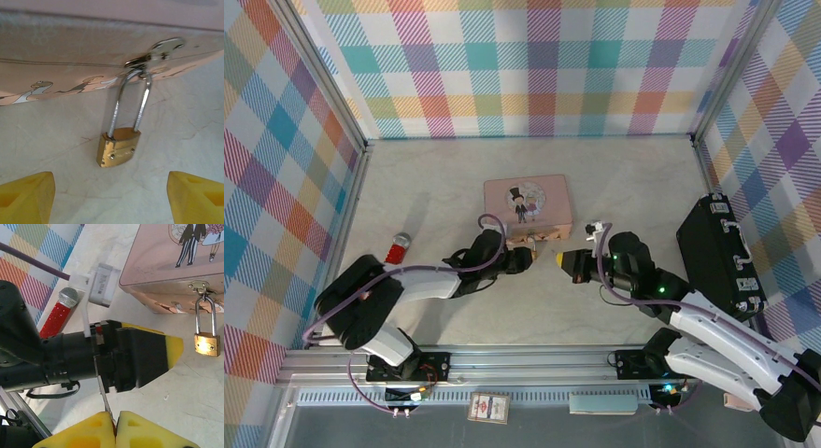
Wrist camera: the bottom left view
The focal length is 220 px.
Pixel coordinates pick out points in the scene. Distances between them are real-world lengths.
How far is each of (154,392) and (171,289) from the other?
5.61 inches

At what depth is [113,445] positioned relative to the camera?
0.208ft

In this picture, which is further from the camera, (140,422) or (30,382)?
(30,382)

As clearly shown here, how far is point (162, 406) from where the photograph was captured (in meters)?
0.287

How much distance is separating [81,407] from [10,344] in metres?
0.253

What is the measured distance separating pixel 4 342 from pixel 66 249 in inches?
27.11

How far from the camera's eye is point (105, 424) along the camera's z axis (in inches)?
3.07

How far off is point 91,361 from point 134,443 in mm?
158

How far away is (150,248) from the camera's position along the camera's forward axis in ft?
0.975

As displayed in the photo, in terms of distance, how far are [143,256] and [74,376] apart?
0.189 meters

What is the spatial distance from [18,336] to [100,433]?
136 mm

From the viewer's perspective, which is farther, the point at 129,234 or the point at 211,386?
the point at 129,234

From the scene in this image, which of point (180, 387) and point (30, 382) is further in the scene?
point (180, 387)

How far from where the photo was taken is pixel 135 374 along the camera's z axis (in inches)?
8.32

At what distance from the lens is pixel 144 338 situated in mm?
208

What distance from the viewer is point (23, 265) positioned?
0.693 meters

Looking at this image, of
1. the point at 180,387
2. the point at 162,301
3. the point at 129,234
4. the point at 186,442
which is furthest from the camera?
the point at 129,234

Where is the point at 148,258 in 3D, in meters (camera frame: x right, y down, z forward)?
(0.049, -0.103, 0.291)

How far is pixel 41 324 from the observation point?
2.165ft

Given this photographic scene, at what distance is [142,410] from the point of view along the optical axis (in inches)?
12.01

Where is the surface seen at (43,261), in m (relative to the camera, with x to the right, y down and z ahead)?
(-0.231, -0.255, 0.734)

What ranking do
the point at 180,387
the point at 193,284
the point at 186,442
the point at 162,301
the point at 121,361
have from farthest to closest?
the point at 162,301, the point at 180,387, the point at 193,284, the point at 121,361, the point at 186,442

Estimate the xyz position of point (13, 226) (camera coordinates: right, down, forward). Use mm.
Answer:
(-300, -335, 658)
